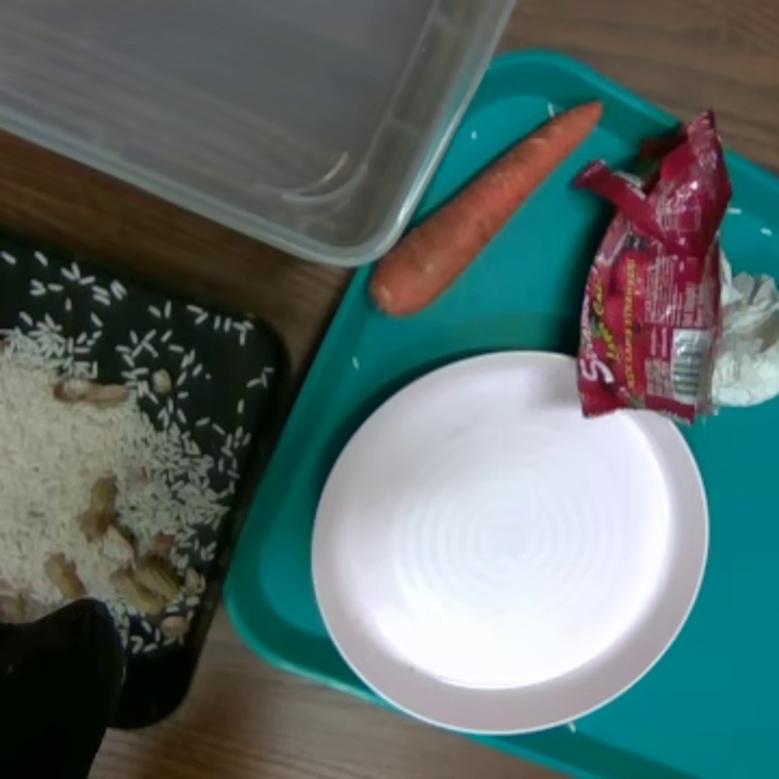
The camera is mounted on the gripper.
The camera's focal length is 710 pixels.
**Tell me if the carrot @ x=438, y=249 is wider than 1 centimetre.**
yes

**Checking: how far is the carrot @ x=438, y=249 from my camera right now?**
Estimated at 29.2 centimetres.

